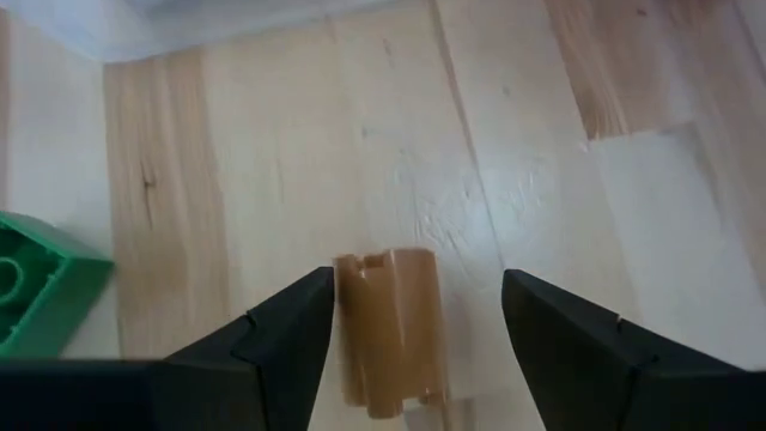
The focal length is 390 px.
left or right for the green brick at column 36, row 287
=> left
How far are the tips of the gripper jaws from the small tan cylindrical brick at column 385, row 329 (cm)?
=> roughly 1.6 centimeters
